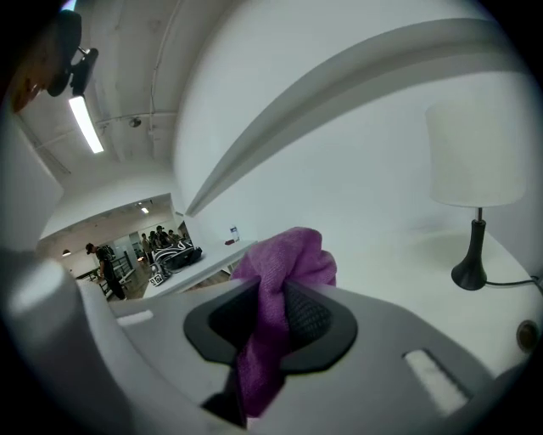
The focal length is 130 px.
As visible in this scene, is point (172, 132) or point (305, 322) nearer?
point (305, 322)

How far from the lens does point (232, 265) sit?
5.716ft

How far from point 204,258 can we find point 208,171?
0.812m

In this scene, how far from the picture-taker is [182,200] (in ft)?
8.062

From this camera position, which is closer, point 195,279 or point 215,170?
point 195,279

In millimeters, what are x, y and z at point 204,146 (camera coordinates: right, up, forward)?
(-652, 633, 1036)

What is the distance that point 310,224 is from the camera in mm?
712

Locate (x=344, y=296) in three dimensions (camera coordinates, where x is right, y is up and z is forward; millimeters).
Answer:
(46, -54, 69)

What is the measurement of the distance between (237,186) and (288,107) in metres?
0.763

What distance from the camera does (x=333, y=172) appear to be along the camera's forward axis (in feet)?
1.803

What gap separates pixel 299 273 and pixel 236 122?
0.869 m

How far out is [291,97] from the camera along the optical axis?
0.461 metres

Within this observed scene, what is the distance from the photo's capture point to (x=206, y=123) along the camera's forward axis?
36.58 inches

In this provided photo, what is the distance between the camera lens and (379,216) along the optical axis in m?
0.457

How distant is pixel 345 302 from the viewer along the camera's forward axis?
2.45 inches

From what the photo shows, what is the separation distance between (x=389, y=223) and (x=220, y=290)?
2.075ft

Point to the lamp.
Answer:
[473,161]

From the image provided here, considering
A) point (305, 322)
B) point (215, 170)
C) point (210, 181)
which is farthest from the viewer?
point (210, 181)
